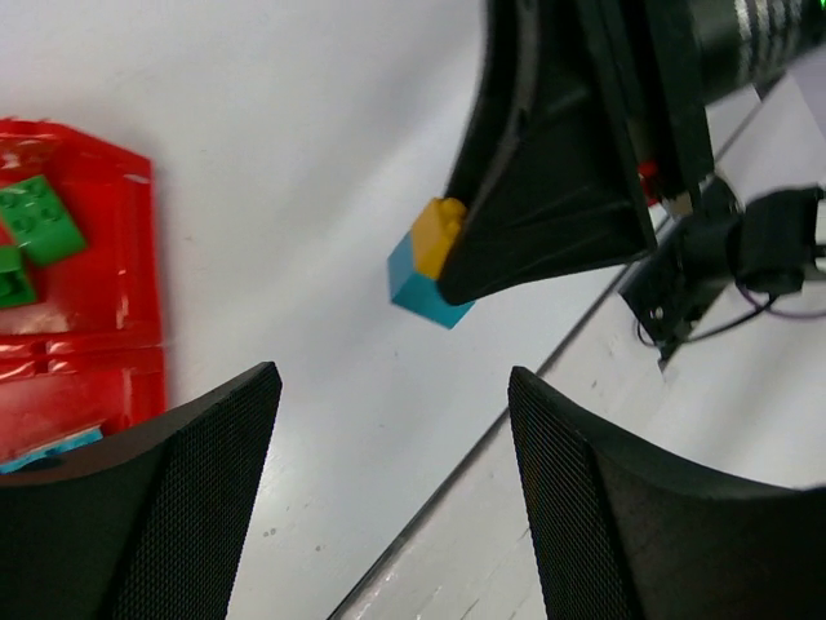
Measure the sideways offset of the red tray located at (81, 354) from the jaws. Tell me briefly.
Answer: 0.170m left, approximately.
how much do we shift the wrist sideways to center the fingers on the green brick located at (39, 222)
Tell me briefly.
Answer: Looks like 0.221m left.
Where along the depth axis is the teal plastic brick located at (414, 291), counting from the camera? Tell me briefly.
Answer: Around 0.201m.
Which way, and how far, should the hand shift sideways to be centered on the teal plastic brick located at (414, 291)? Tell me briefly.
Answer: Should be 0.007m right.
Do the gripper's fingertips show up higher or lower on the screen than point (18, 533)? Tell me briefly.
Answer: The gripper's fingertips are higher in the photo.
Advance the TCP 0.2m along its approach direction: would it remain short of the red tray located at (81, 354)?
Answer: no
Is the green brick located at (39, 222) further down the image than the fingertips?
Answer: No.
